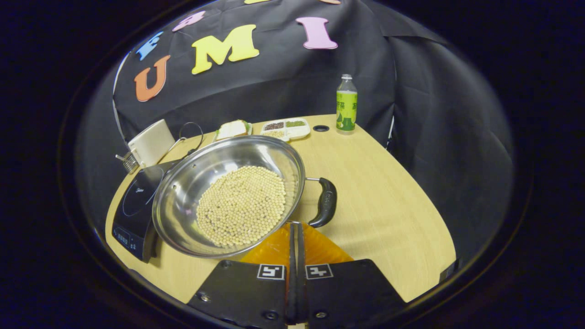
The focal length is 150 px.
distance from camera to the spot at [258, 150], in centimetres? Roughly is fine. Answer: I'd estimate 29cm.
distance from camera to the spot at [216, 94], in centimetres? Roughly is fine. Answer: I'd estimate 58cm.
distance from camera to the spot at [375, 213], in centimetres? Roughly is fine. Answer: I'd estimate 20cm.
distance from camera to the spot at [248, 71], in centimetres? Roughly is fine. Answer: I'd estimate 54cm.
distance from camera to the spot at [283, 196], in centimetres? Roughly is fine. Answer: I'd estimate 23cm.
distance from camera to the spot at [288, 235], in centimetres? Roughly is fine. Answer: I'd estimate 11cm.
